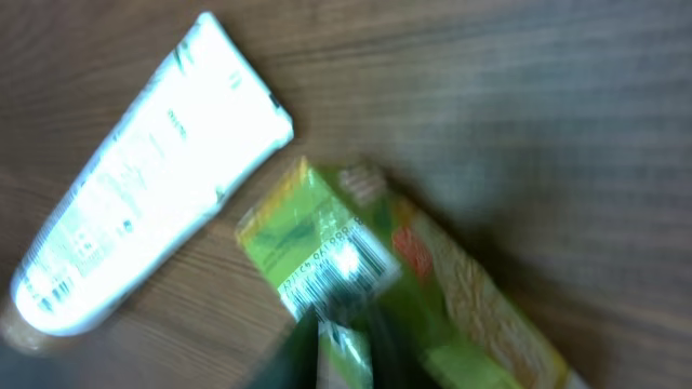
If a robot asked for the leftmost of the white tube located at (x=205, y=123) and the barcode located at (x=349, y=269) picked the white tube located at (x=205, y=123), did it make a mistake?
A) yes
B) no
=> B) no
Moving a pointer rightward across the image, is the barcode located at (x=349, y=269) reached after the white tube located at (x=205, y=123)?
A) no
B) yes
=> B) yes
